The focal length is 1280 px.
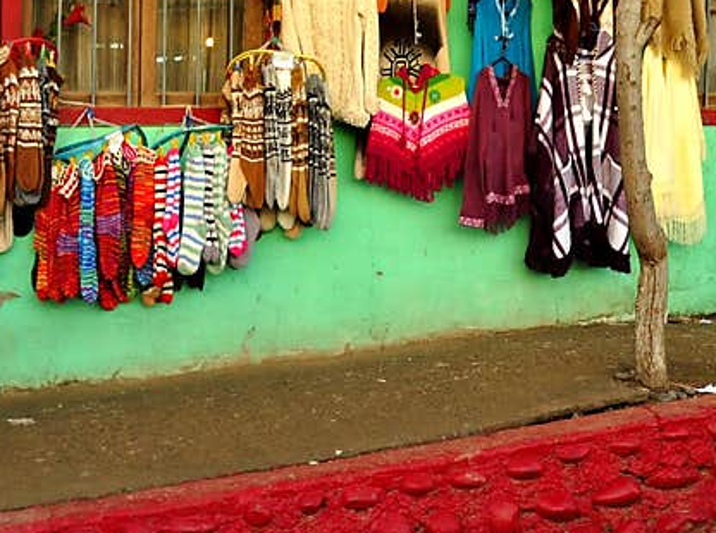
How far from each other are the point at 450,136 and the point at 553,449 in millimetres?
2227

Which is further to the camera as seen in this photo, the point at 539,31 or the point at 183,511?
the point at 539,31

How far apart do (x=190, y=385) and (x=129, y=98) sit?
1.45m

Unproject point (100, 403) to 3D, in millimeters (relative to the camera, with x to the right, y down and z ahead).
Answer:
(-1171, 621, 5814)

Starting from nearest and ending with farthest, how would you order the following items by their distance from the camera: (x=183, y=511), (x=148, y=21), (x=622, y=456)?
(x=183, y=511) → (x=622, y=456) → (x=148, y=21)

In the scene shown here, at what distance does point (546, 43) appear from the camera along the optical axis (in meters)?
7.26

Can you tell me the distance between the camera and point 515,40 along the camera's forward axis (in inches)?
277

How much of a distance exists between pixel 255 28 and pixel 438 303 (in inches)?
71.4

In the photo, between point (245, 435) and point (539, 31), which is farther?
point (539, 31)

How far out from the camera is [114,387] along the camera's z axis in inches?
240

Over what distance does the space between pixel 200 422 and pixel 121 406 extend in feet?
1.48

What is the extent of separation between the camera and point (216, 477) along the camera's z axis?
4.77 m

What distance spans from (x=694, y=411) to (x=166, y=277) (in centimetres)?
245

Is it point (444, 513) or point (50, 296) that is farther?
point (50, 296)

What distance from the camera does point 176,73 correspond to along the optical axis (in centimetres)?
639

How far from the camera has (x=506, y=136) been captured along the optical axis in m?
7.04

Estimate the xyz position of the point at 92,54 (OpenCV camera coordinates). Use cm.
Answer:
(-131, -105, 618)

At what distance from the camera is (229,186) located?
20.3 ft

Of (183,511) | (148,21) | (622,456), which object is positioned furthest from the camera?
(148,21)

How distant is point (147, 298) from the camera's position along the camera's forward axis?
612 centimetres

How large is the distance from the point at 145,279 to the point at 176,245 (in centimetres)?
22

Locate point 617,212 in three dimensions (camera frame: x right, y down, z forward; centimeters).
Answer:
(147, -31, 736)

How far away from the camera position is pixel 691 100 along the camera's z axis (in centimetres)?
765
